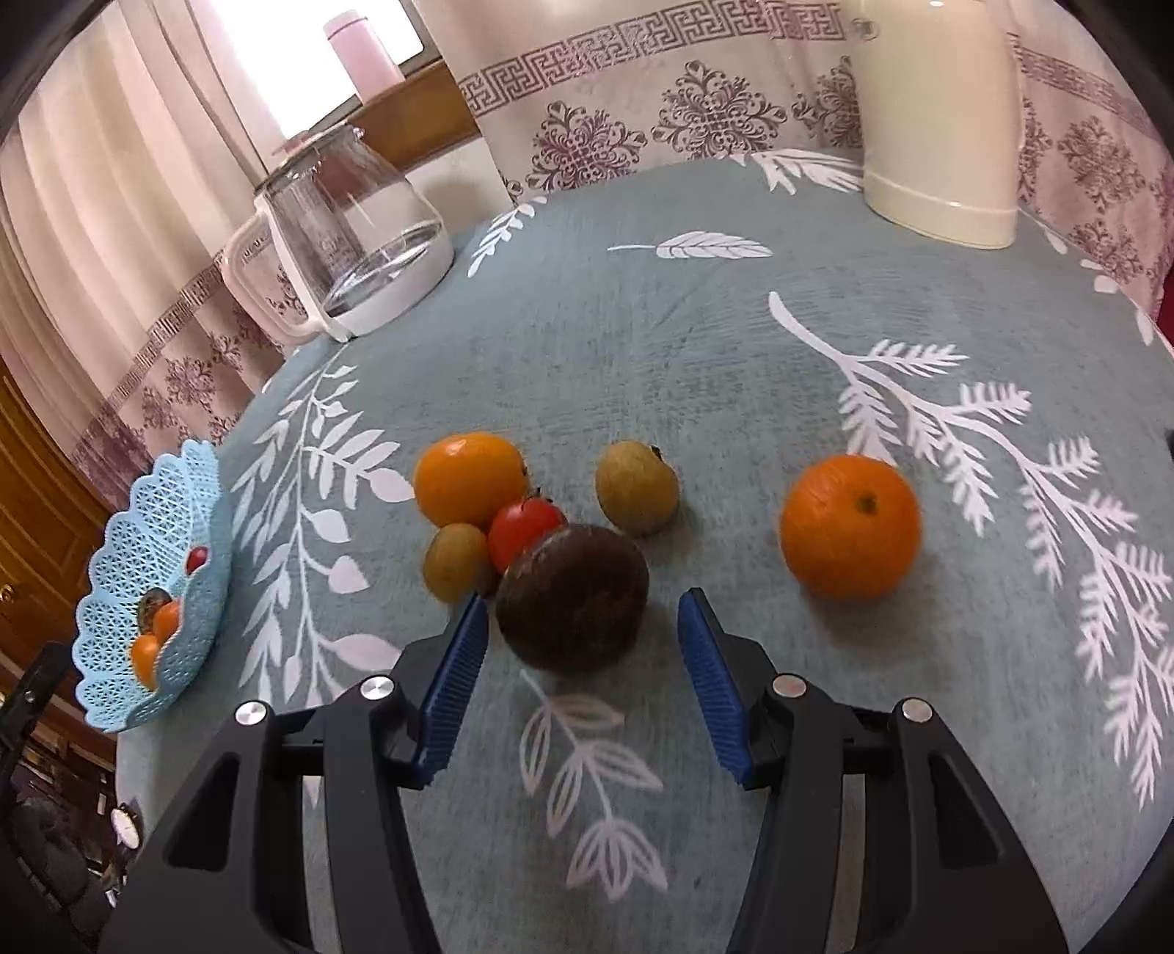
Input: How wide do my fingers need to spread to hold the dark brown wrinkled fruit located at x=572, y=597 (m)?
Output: The estimated width of the dark brown wrinkled fruit located at x=572, y=597 is 0.038 m.
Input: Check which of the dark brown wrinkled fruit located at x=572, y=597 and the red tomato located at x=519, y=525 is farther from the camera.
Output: Comparing the red tomato located at x=519, y=525 and the dark brown wrinkled fruit located at x=572, y=597, the more distant object is the red tomato.
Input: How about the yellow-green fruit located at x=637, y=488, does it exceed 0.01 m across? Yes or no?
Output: Yes
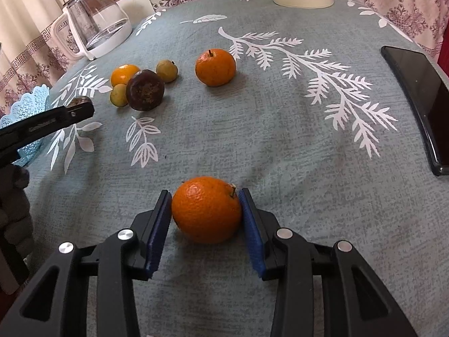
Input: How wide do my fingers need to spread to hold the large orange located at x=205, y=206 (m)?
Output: The estimated width of the large orange located at x=205, y=206 is 0.034 m.
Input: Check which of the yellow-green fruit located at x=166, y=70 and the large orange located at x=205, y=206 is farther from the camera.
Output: Comparing the large orange located at x=205, y=206 and the yellow-green fruit located at x=166, y=70, the more distant object is the yellow-green fruit.
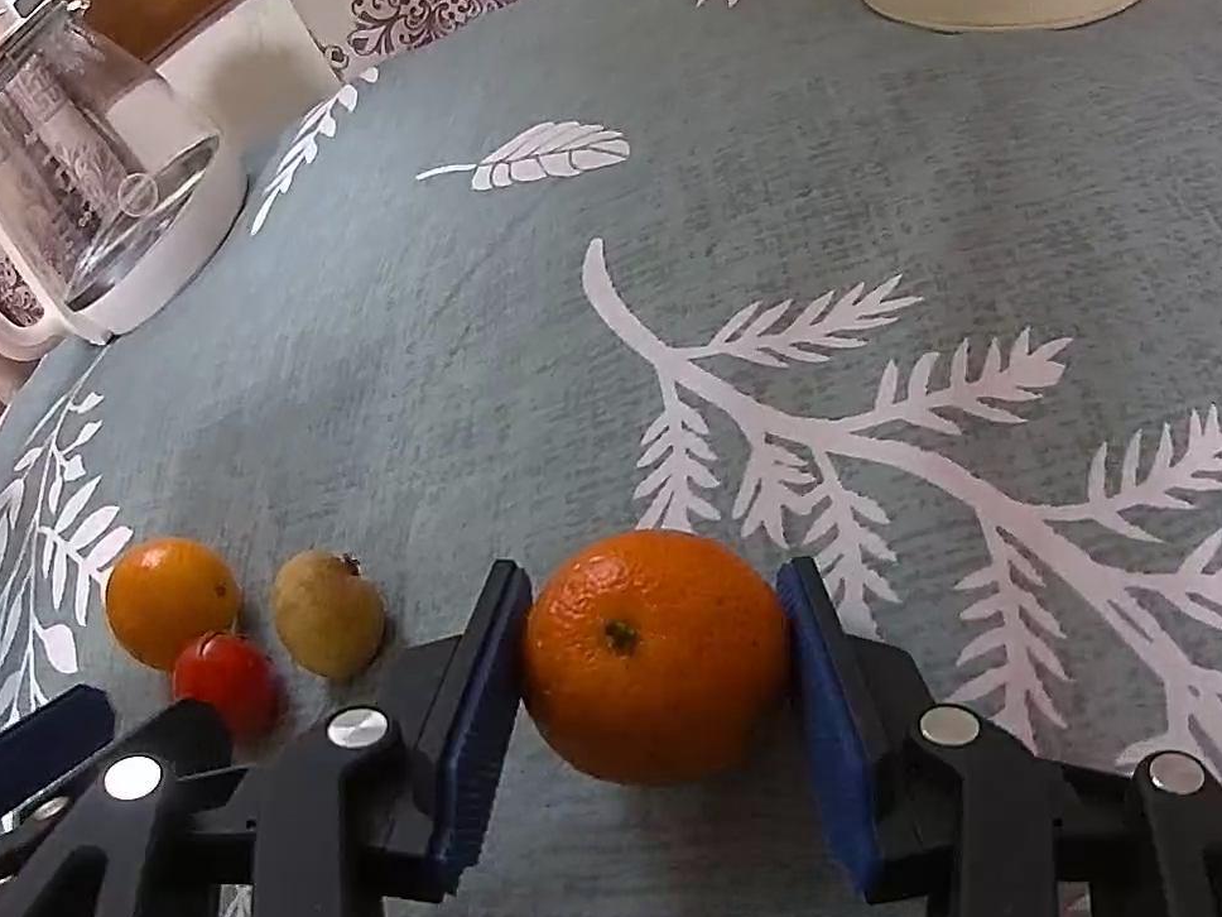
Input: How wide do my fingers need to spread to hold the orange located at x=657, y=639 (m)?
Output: The estimated width of the orange located at x=657, y=639 is 0.037 m.
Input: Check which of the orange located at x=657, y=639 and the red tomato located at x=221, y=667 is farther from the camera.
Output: Comparing the red tomato located at x=221, y=667 and the orange located at x=657, y=639, the more distant object is the red tomato.
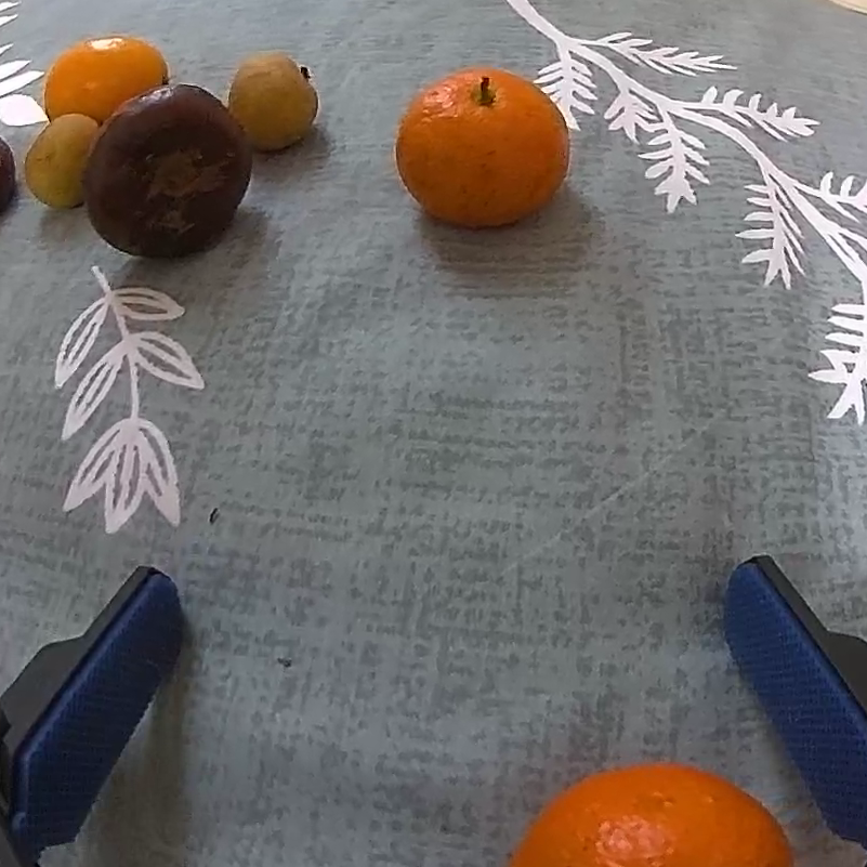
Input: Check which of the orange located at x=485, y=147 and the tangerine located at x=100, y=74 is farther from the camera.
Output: Comparing the tangerine located at x=100, y=74 and the orange located at x=485, y=147, the more distant object is the tangerine.
